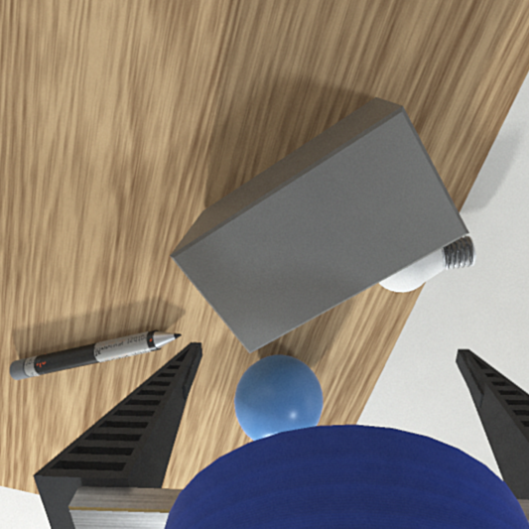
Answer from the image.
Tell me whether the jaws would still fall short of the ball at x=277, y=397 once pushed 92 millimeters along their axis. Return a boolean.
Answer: false
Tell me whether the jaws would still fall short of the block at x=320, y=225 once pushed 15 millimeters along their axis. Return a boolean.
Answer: true
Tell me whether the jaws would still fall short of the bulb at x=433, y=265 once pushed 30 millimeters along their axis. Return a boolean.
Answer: true
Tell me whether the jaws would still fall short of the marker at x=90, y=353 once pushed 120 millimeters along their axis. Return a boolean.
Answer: false
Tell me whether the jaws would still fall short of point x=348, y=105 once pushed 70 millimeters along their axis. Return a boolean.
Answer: true
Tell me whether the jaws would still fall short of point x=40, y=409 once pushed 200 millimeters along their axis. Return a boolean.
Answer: false
